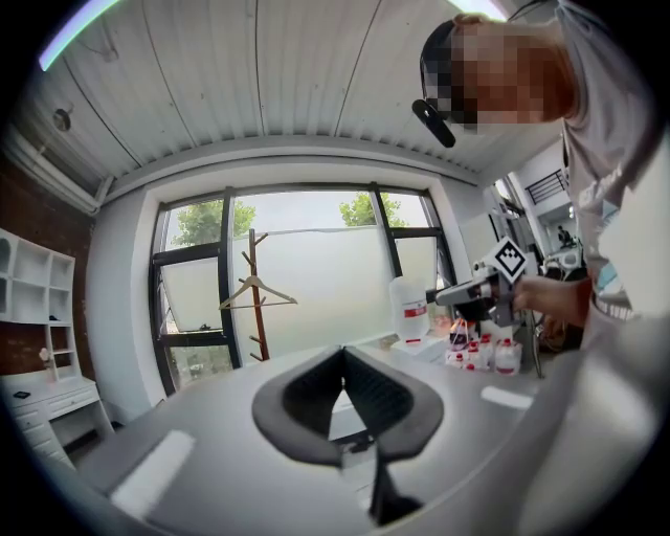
[request] Give me the depth of pixel [309, 344]. Tell me briefly.
[reply] The depth is 1.41 m.
[request] Between pixel [446, 311] and pixel [233, 151], which is nearer the lens? Tell me briefly.
[reply] Closer: pixel [233, 151]
[request] does the camera sit more than 2 m from pixel [313, 321]
True or false?
[reply] False.
